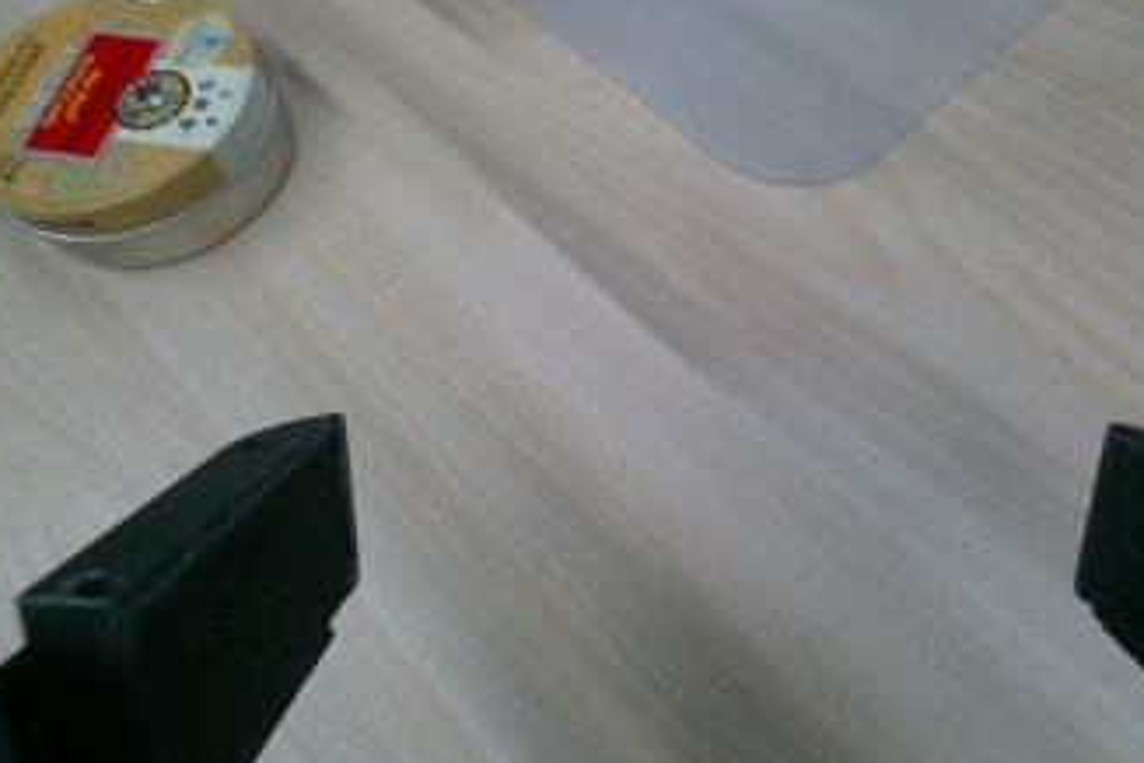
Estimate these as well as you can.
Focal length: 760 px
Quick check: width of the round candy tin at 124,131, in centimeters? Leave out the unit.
6.8
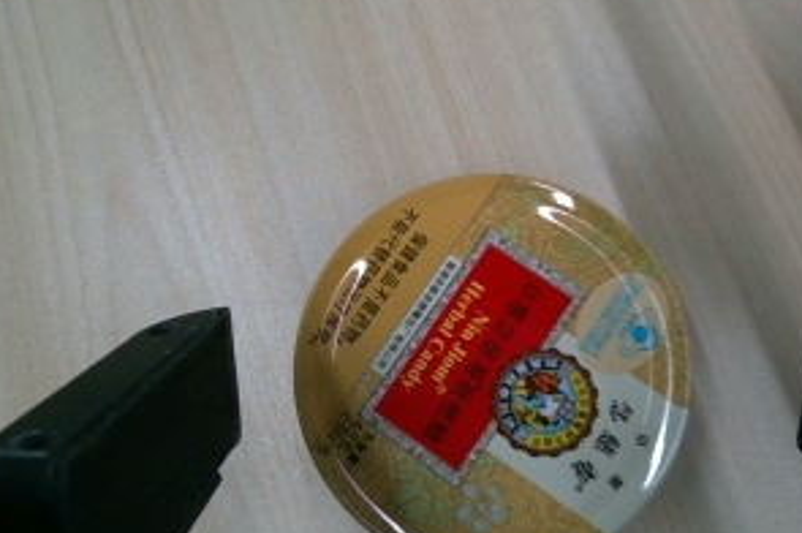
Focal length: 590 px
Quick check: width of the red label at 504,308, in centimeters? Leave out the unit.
1.5
